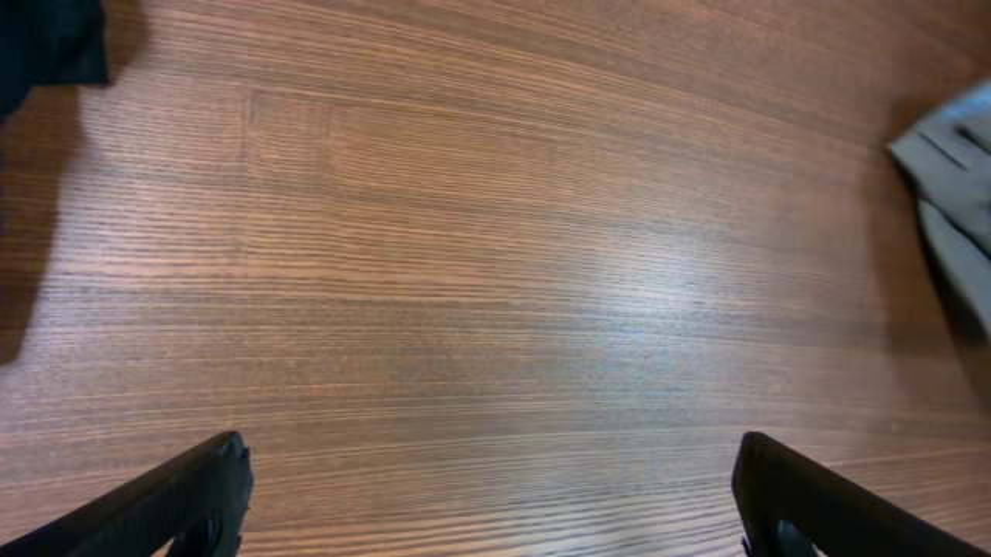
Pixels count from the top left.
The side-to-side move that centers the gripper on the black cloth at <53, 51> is 178 millimeters to the left.
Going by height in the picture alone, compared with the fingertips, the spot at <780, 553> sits lower.
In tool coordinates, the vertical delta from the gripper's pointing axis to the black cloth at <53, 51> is 66 millimeters up.
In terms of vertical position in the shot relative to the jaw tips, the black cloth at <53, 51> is further up.
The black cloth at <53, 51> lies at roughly 201 millimeters from the camera.
